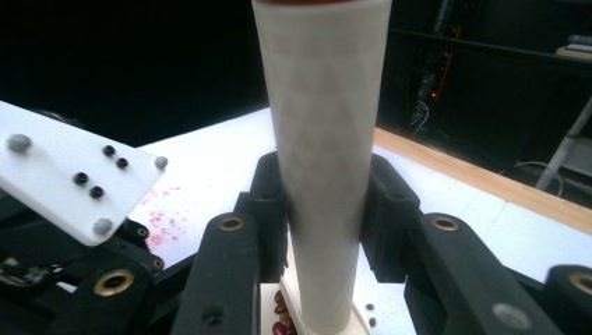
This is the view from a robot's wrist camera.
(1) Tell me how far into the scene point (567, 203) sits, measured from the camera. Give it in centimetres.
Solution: 38.8 cm.
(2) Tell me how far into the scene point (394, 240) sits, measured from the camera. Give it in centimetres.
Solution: 7.8 cm.
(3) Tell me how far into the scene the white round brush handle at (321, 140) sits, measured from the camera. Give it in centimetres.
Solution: 6.9 cm.
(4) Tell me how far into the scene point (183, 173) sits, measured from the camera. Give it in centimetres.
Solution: 37.1 cm.
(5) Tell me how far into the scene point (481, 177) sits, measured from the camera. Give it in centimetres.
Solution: 42.8 cm.
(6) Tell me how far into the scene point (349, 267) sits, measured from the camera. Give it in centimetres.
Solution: 9.7 cm.
